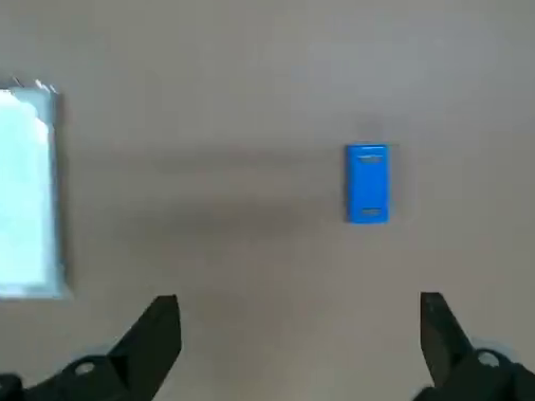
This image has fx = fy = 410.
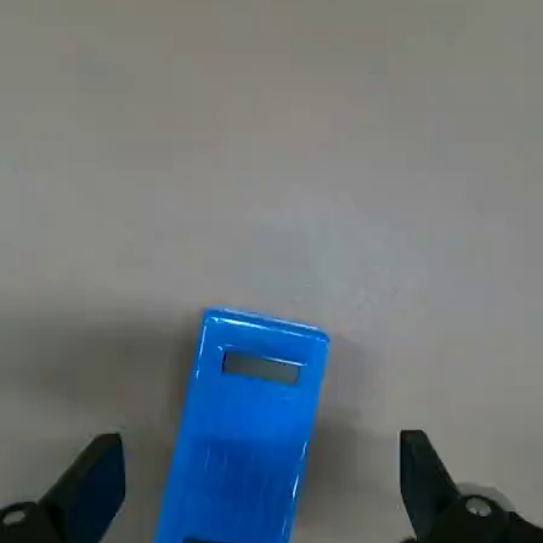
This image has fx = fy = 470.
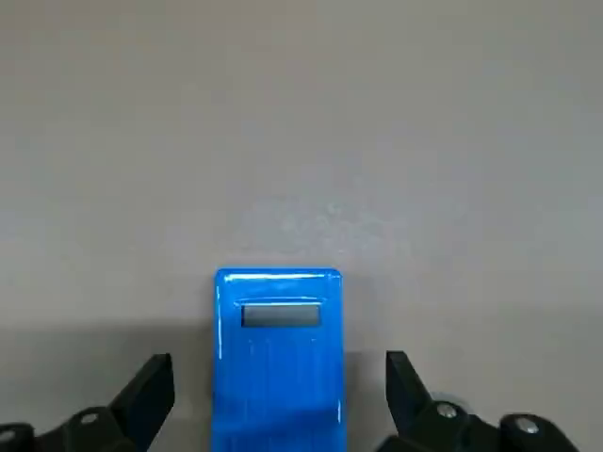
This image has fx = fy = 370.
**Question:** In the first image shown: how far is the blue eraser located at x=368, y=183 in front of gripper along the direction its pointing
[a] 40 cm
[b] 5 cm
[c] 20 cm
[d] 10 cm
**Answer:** [a] 40 cm

